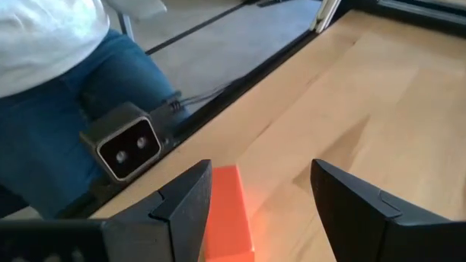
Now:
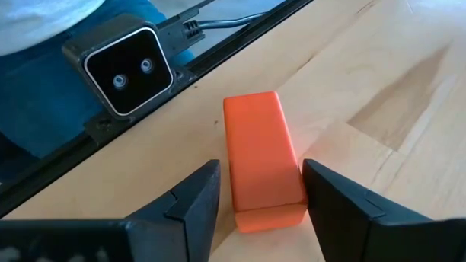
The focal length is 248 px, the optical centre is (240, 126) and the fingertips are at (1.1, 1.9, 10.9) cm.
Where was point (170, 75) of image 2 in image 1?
[159, 146]
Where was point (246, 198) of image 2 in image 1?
[215, 249]
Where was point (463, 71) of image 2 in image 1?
[378, 136]
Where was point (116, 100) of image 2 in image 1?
[117, 170]
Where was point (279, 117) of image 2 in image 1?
[239, 188]
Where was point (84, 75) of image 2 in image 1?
[96, 157]
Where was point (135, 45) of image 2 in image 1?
[134, 129]
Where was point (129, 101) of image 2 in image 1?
[127, 169]
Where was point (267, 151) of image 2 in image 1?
[229, 216]
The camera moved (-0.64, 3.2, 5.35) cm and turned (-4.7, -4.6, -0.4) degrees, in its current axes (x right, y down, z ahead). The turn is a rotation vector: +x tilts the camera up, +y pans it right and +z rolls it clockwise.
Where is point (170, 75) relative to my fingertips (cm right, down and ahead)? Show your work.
Same point in image 1: (159, 146)
Lens distortion: small
Corrected for the turn = (159, 146) rotated by (4.7, 4.6, 0.4) degrees = (181, 125)
Parallax in y = 125 − 75 = 50 px
Pixels from centre = 125 − 126 = -1 px
Depth = (focal length × move down − pixels from centre × move ahead) ÷ parallax = (248 × 3.2 − (-1) × 5.35) ÷ 50 = (793.6 − (-5.35)) ÷ 50 = 798.95 ÷ 50 = 16.0 cm
Right of the camera = (x − centre x) × depth ÷ focal length = (170 − 240) × 16.0 ÷ 248 = -4.5 cm
Down from the camera = (y − centre y) × depth ÷ focal length = (75 − 126) × 16.0 ÷ 248 = -3.3 cm
From the fingertips = (right, down, depth) − fingertips = (-4.5, -3.3, 16.0) − (1.1, 1.9, 10.9) = (-5.6, -5.2, 5.1) cm
If I closed now, would that point be between the fingertips? no
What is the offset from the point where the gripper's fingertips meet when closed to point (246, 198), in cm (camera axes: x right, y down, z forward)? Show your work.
Same point in image 1: (215, 249)
Lens distortion: small
Corrected for the turn = (215, 249) rotated by (4.7, 4.6, 0.4) degrees = (235, 224)
Parallax in y = 224 − 198 = 26 px
Pixels from centre = 224 − 126 = 98 px
Depth = (focal length × move down − pixels from centre × move ahead) ÷ parallax = (248 × 3.2 − 98 × 5.35) ÷ 26 = (793.6 − 524.3) ÷ 26 = 269.3 ÷ 26 = 10.4 cm
Right of the camera = (x − centre x) × depth ÷ focal length = (246 − 240) × 10.4 ÷ 248 = 0.3 cm
Down from the camera = (y − centre y) × depth ÷ focal length = (198 − 126) × 10.4 ÷ 248 = 3.0 cm
From the fingertips = (right, down, depth) − fingertips = (0.3, 3.0, 10.4) − (1.1, 1.9, 10.9) = (-0.8, 1.1, -0.5) cm
If I closed now, would that point be between the fingertips? yes
